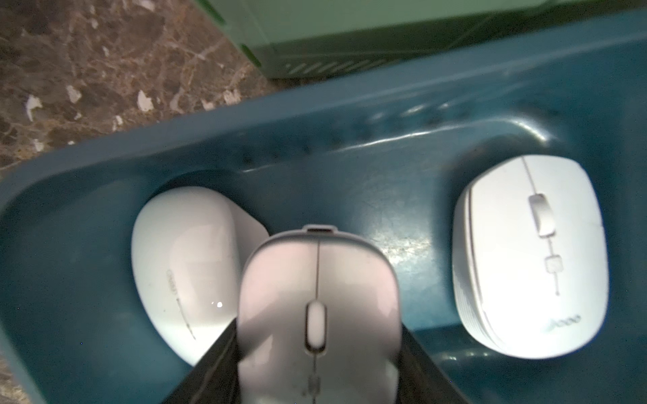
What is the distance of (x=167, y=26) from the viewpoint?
0.107 meters

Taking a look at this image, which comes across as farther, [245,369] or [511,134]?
[511,134]

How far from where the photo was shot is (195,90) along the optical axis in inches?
4.46

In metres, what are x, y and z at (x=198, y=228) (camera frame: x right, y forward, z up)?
(-0.052, 0.099, -0.011)

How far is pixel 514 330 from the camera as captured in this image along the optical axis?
0.333 ft

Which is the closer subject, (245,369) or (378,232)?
(245,369)

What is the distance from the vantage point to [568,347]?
10.1 centimetres

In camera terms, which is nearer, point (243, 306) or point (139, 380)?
point (243, 306)

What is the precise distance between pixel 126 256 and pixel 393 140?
14.0cm

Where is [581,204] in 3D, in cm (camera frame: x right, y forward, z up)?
(11.3, 9.6, -0.1)

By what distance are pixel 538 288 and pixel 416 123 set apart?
8.6 cm

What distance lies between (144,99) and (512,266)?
0.628 feet

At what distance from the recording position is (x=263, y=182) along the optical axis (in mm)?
120

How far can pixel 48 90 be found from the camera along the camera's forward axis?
11.6 centimetres

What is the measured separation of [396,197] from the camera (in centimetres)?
11.9

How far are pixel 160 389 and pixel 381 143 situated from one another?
170 millimetres

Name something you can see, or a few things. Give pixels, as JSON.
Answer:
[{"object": "storage box", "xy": [349, 115]}, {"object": "silver-white mouse", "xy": [318, 279]}]

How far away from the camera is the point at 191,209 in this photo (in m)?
0.101
